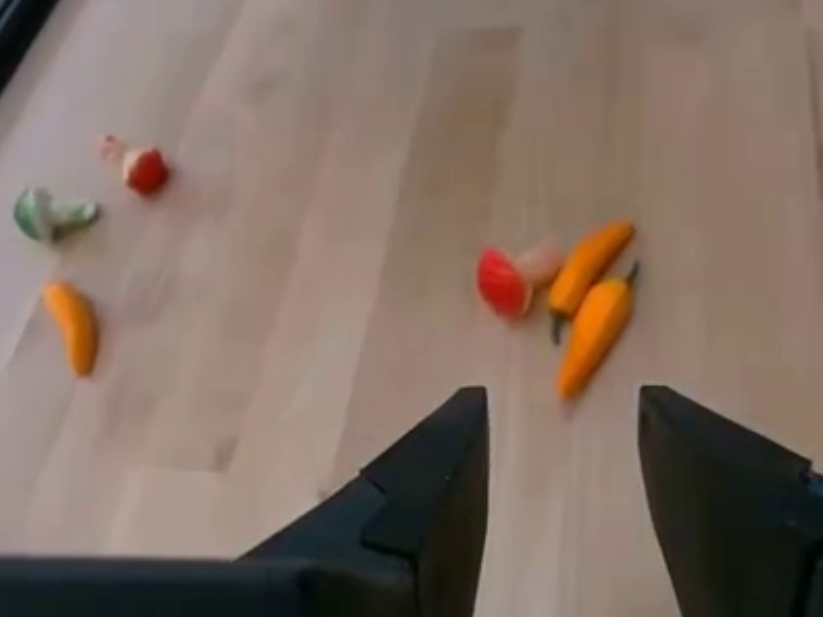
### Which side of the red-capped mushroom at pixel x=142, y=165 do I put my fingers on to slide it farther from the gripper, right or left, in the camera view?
right

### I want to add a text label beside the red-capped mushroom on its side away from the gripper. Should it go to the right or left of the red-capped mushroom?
left

